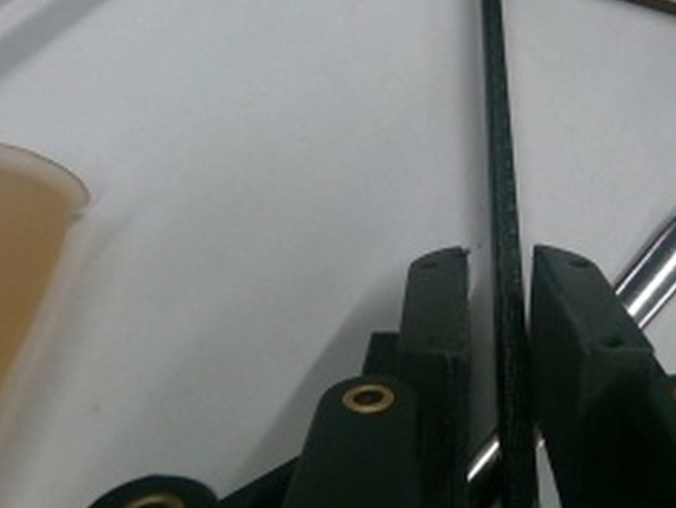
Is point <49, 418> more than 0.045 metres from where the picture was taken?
yes

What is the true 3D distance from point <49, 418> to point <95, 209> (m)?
It comes to 0.039 metres.

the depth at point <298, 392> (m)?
Roughly 0.108 metres.

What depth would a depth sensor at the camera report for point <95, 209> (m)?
Maybe 0.126 metres.

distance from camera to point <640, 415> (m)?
I'd estimate 0.065 metres.

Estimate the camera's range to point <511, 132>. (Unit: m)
The camera is 0.134 metres from point <511, 132>.

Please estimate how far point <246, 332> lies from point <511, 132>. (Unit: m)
Around 0.071 metres.

